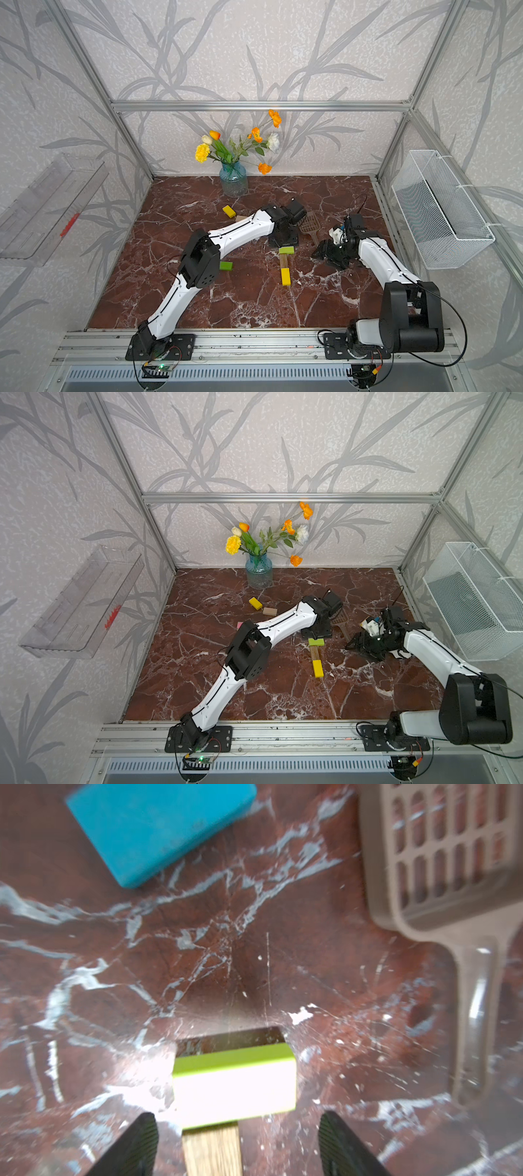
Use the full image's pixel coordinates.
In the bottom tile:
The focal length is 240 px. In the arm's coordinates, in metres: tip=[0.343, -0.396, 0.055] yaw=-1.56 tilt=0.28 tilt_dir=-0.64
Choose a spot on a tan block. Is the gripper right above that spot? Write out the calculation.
Tan block: at (211, 1162)
Spot straight below the gripper: (230, 1084)
Offset right in the image ≈ -0.009 m
Offset up in the image ≈ -0.044 m
Image right, in the arm's axes = (cos(yaw), sin(yaw)) = (cos(-1.56), sin(-1.56)) = (0.011, -1.000)
Image up, in the arm's axes = (-sin(yaw), cos(yaw)) = (1.000, 0.011)
Move = offset right · image right + offset up · image up = -0.009 · (0.011, -1.000) + (-0.044) · (1.000, 0.011) = (-0.044, 0.009) m
Target = tip + move = (0.343, -0.396) + (-0.044, 0.009) = (0.299, -0.387) m
Distance to move = √((-0.044)² + 0.009²) = 0.045 m
Lined up (within 0.02 m)? 0.045 ≥ 0.02, so no
